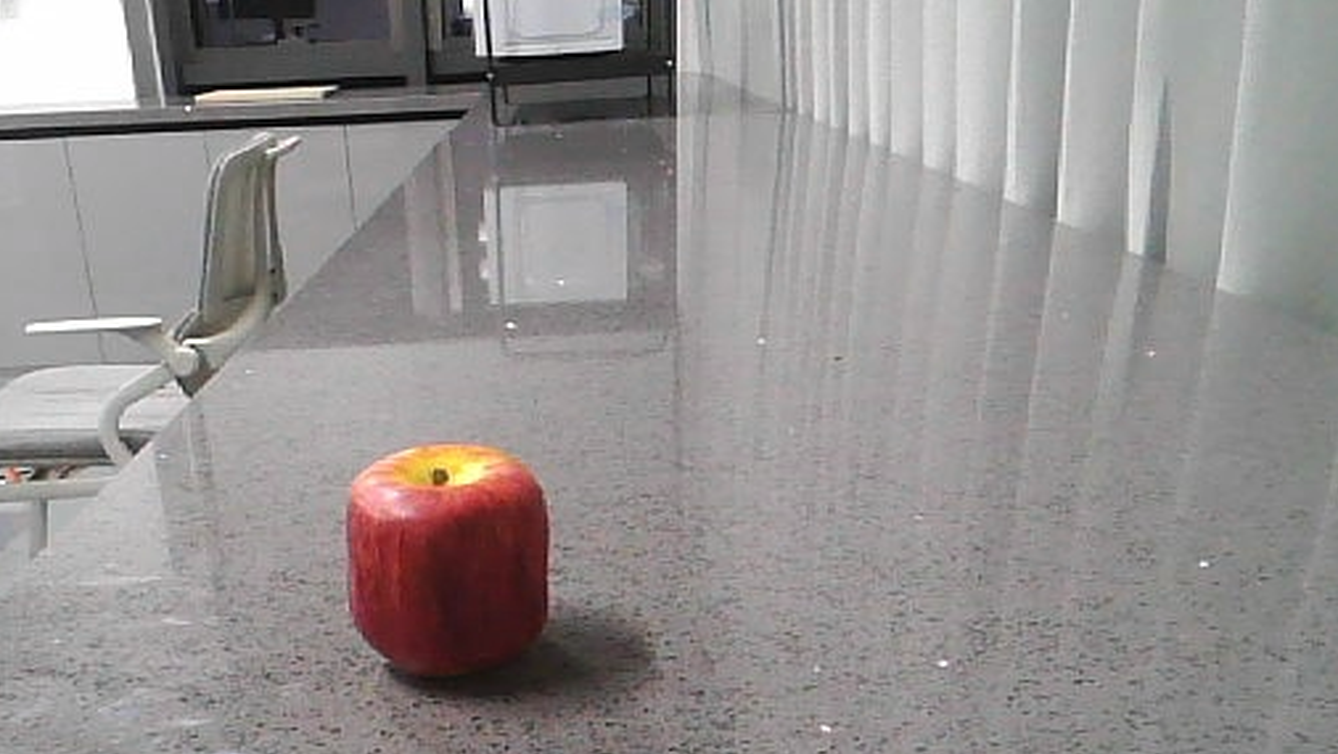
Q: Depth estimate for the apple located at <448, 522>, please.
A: Roughly 38.3 centimeters.
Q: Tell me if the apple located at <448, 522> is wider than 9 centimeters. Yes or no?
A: no
